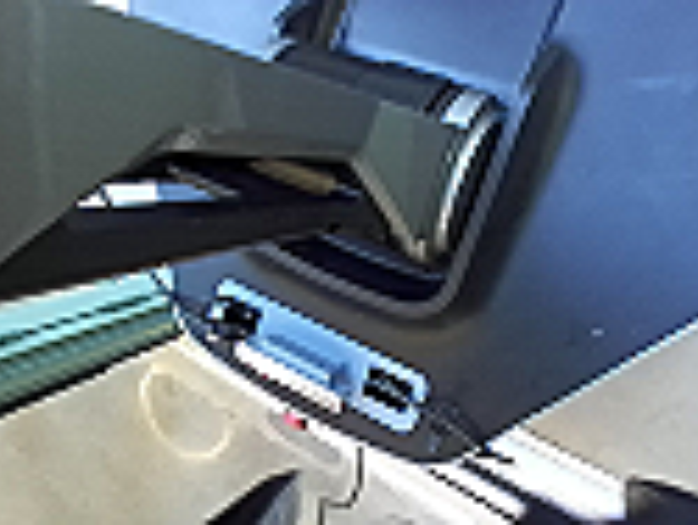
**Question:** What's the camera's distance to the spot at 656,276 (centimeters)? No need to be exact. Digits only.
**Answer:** 33

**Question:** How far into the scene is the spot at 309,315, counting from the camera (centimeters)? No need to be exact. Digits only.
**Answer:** 45

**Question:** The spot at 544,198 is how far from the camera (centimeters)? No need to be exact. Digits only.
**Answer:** 35

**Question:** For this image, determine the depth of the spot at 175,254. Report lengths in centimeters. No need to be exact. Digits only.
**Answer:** 17

